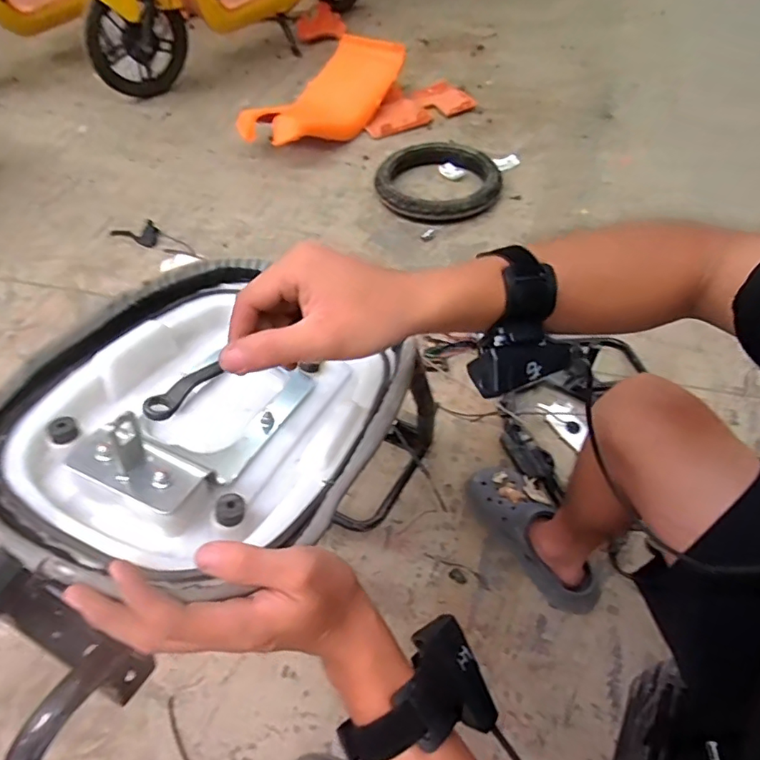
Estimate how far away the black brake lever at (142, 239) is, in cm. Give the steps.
Opposite edges: (112, 230), (157, 245)
Physical size ≈ 13.1 cm
Apparent size = √((157 - 112)² + (245 - 230)²) = 47 px
Focal length ≈ 520 px
Depth = focal length · physical size / apparent size = 520 · 13.1 / 47 = 144.9 cm
